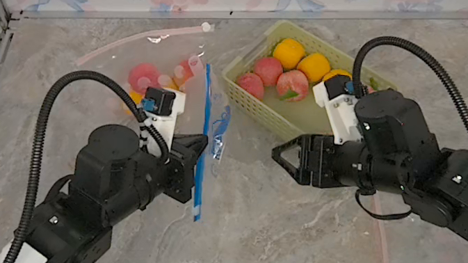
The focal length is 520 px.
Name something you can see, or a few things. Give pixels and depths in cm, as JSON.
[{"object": "pink peach green leaf", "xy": [288, 83], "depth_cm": 102.9}, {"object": "pink peach", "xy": [268, 69], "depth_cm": 104.9}]
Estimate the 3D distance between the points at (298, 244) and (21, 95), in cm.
63.3
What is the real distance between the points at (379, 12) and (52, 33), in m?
0.779
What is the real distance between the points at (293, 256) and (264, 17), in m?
0.565
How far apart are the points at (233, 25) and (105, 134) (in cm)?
67.3
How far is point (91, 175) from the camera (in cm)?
54.8
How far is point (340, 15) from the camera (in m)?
1.265
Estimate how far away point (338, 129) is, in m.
0.668
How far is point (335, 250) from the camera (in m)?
0.885
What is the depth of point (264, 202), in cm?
93.7
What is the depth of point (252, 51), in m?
1.059
